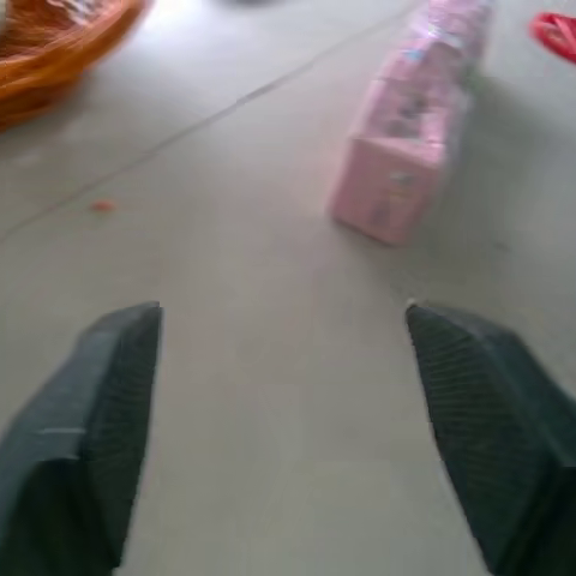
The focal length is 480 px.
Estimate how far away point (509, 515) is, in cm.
6.4
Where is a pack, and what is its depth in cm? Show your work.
Location: (417, 133)
Opposite edges: (366, 93), (460, 130)
Size in the image = √((460 − 366)² + (130 − 93)²) = 101 px
Actual size ≈ 5.2 cm
Depth = focal length × actual size ÷ size in the image = 480 × 5.2 ÷ 101 = 24.7 cm
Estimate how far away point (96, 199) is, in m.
0.252
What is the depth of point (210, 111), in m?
0.311
